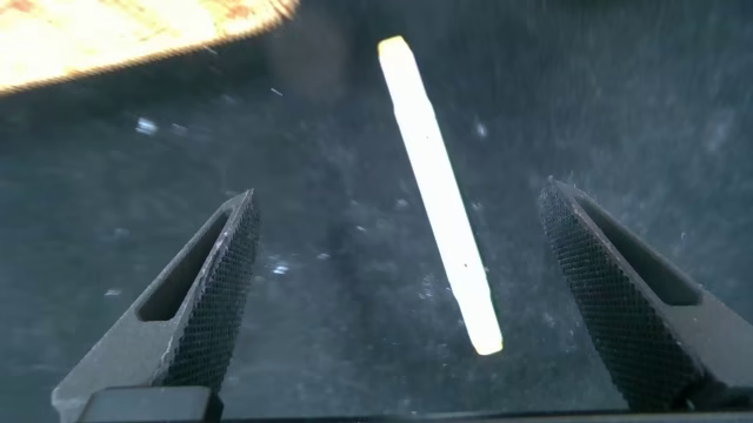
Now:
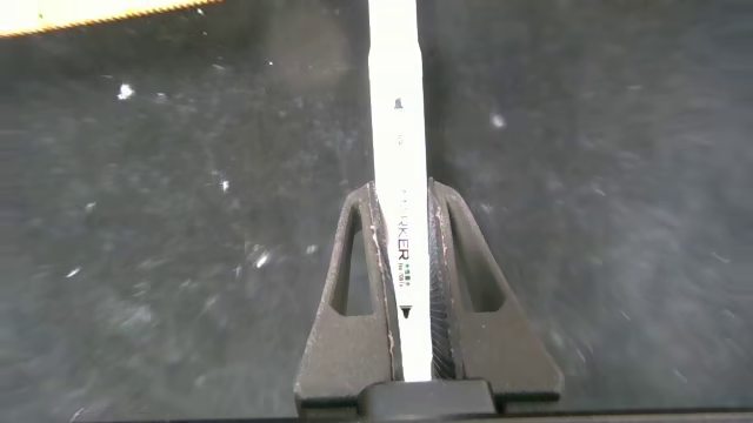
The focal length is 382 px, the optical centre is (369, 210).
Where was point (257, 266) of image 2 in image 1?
[274, 274]
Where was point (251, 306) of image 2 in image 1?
[273, 310]
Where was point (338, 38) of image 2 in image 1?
[334, 65]
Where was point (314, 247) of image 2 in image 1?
[327, 253]
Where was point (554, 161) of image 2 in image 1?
[533, 161]
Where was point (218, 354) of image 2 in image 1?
[246, 355]
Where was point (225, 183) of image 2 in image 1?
hidden
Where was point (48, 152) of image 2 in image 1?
[80, 185]
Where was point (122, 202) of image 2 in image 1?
[150, 226]
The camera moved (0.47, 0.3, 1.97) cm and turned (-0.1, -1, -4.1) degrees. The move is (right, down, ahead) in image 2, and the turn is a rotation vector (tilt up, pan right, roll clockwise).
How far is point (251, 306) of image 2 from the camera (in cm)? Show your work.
Same point in image 1: (273, 310)
Lens distortion: small
Without the rotation = (273, 310) rotated by (0.1, 1, 4.1) degrees = (273, 302)
Disparity in x = 273 - 251 = 22 px
Pixels from centre = 273 - 369 = -96 px
Depth = (focal length * move right - pixels from centre * move ahead) / disparity = (382 * 0.47 - (-96) * 1.97) / 22 = (179.54 - (-189.12)) / 22 = 368.66 / 22 = 16.8 cm
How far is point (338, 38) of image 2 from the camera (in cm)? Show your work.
Same point in image 1: (334, 65)
Lens distortion: small
Without the rotation = (334, 65) rotated by (0.1, 1, 4.1) degrees = (351, 63)
Disparity in y = 63 - 38 = 25 px
Pixels from centre = 63 - 210 = -147 px
Depth = (focal length * move down - pixels from centre * move ahead) / disparity = (382 * 0.3 - (-147) * 1.97) / 25 = (114.6 - (-289.59)) / 25 = 404.19 / 25 = 16.2 cm
